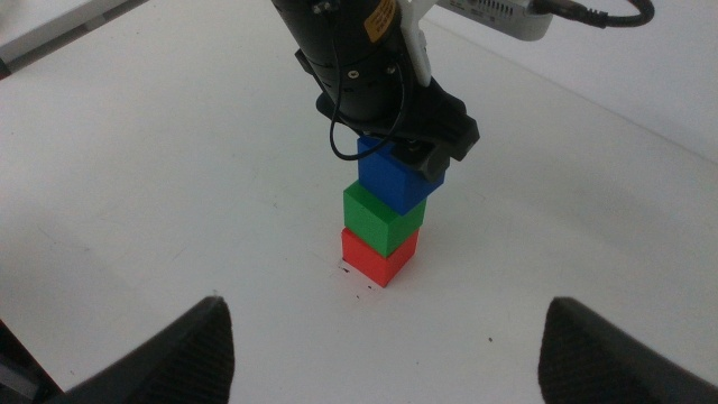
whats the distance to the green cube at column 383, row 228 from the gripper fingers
27.3cm
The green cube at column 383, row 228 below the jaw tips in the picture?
no
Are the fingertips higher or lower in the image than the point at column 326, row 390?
higher
